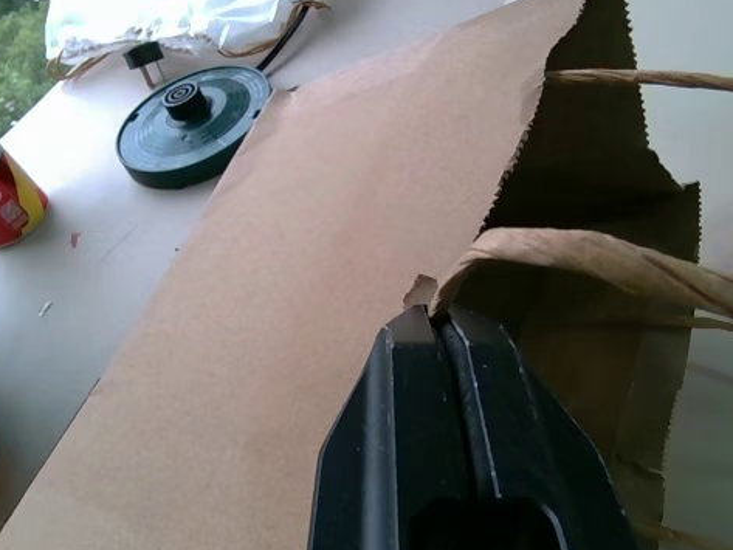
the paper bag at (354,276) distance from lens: 14 centimeters.
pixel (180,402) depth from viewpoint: 15 centimeters.
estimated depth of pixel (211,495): 13 centimeters.
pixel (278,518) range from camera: 11 centimeters.
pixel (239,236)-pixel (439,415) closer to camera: Pixel (439,415).
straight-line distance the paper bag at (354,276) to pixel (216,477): 5 centimeters.
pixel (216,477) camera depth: 13 centimeters.
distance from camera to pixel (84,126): 49 centimeters.
